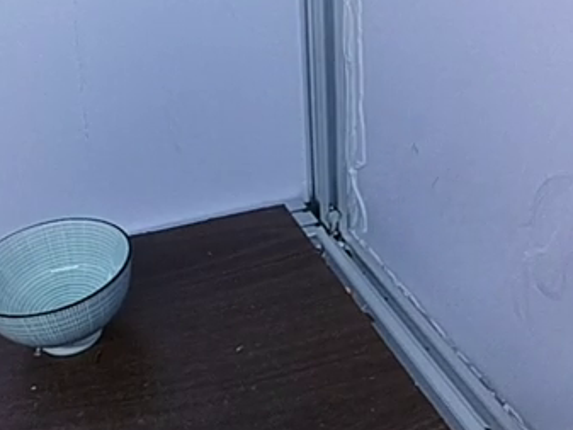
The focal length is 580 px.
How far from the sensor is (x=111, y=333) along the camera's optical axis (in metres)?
0.38

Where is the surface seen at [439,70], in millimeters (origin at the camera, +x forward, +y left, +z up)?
(357, -99, 94)

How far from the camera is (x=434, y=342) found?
406mm

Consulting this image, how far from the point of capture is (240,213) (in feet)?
1.69

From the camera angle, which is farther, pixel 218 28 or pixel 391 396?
pixel 218 28

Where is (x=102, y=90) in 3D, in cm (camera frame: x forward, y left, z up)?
(45.5, 15.3, 10.1)

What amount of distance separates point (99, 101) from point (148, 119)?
0.05m

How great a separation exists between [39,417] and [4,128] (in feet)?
0.81

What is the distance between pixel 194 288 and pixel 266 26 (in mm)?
228

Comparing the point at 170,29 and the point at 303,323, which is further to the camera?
the point at 170,29

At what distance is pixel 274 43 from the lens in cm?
48.7

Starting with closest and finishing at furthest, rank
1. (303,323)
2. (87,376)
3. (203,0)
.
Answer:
(87,376), (303,323), (203,0)

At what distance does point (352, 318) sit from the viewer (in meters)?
0.38

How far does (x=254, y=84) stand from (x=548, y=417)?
1.164 feet

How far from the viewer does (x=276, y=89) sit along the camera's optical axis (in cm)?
50.6

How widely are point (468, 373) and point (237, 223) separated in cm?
23.3

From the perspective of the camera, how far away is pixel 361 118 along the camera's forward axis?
19.07 inches

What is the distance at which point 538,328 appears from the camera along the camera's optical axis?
0.30 meters

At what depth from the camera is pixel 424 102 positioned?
0.39 m

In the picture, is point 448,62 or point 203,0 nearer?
point 448,62

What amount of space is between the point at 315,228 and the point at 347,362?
0.19 m

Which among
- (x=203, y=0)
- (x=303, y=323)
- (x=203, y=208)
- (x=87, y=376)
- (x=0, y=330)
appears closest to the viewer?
(x=0, y=330)

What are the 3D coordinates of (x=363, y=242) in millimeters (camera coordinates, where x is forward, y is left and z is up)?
(522, -69, -25)
